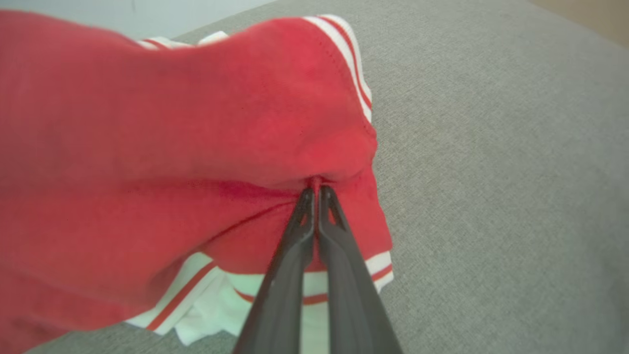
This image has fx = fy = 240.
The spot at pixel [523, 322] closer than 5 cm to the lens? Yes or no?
No.
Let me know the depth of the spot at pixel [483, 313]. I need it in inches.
4.9 in.
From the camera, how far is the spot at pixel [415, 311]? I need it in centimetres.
12.2 cm.
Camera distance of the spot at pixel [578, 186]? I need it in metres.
0.170 m.
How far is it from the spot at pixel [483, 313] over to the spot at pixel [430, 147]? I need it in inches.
4.2 in.
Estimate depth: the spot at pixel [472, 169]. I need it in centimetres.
16.6 cm.
